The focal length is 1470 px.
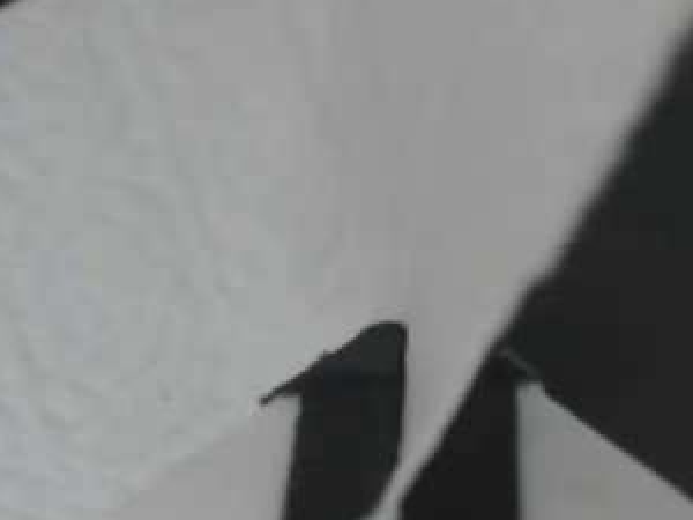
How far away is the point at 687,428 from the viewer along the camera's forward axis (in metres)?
0.230

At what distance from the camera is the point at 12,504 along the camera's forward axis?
0.217 metres

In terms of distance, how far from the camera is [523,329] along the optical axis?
0.757 feet

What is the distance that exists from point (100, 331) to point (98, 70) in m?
0.041

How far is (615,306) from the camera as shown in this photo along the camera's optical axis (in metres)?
0.232

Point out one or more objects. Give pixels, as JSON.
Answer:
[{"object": "sheet", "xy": [123, 338]}]

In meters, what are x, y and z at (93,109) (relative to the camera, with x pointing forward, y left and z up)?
(0.230, 0.039, 0.023)

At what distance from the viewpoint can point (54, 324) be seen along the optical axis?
0.731 feet

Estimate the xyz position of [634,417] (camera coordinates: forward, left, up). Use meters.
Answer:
(0.229, -0.045, -0.025)

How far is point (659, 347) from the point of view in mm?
231

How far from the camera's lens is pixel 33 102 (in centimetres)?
23.1

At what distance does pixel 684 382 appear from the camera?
231mm
